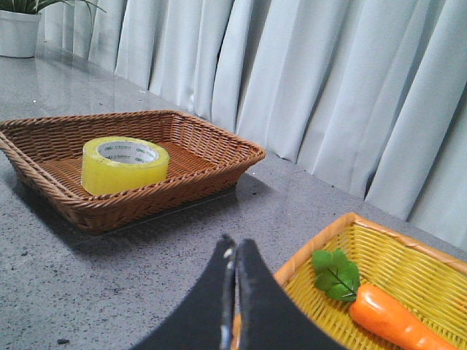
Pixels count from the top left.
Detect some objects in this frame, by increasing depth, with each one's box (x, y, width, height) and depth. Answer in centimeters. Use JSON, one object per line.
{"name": "orange carrot", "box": [350, 284, 107, 66], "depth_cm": 33.9}
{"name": "yellow basket", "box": [274, 213, 193, 137], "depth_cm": 39.8}
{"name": "yellow tape roll", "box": [81, 136, 88, 59], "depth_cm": 43.0}
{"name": "brown wicker basket", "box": [0, 110, 266, 123], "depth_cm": 51.3}
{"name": "white curtain", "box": [42, 0, 425, 250], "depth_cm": 61.1}
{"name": "white plant pot", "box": [0, 10, 41, 48], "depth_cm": 103.1}

